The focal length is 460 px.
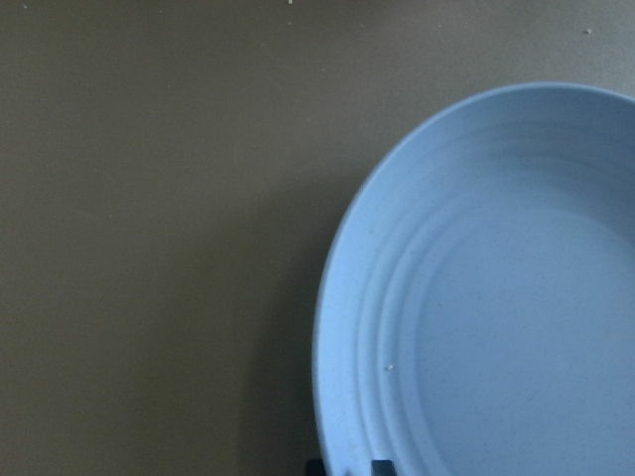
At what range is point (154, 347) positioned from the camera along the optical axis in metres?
0.162

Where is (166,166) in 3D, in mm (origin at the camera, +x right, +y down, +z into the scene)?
(-58, -29, 178)

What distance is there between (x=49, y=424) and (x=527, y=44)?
260 millimetres

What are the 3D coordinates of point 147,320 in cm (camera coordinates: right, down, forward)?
(-6.0, 2.8, 16.3)

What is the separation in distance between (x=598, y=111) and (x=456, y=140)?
0.068m

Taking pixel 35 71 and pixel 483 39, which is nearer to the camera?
pixel 35 71

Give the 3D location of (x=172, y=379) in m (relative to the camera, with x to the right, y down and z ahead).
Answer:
(-0.051, 0.048, 0.160)

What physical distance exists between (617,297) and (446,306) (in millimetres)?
80

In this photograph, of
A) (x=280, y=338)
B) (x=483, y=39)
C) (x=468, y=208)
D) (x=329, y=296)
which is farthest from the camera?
(x=483, y=39)

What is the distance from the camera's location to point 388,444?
0.161 metres

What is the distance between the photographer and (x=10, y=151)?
168mm

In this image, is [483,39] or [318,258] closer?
[318,258]

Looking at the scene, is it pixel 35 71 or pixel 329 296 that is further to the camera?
pixel 35 71

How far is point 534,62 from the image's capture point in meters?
0.226

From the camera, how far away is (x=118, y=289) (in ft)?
0.538

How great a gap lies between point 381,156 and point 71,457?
15.8cm

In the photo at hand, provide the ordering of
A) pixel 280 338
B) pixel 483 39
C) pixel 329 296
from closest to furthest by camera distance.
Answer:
pixel 329 296 < pixel 280 338 < pixel 483 39

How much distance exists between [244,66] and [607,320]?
188 millimetres

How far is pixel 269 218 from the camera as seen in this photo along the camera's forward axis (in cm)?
18.1

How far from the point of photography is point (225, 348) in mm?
166

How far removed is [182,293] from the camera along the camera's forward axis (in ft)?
0.551

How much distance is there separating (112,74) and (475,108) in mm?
142

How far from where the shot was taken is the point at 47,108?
17.4 centimetres
